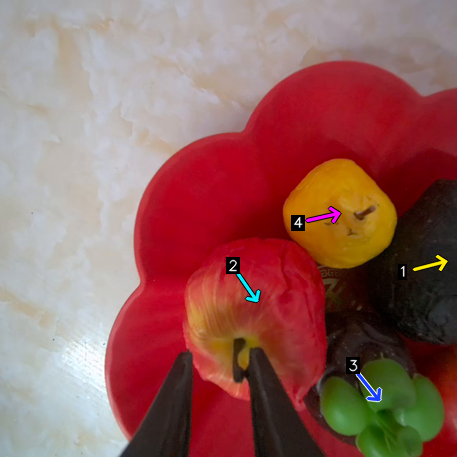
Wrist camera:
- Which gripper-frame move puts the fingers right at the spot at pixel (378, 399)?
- 7 cm to the right, 2 cm down and 0 cm forward
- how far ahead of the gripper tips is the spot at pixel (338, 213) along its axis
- Approx. 5 cm
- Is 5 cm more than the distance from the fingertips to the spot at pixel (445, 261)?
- No
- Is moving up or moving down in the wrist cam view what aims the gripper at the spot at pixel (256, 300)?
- Up
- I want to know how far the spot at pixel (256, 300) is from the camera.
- Approx. 10 cm
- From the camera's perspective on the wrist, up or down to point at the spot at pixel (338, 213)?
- Up
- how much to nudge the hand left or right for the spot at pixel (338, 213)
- 5 cm to the right
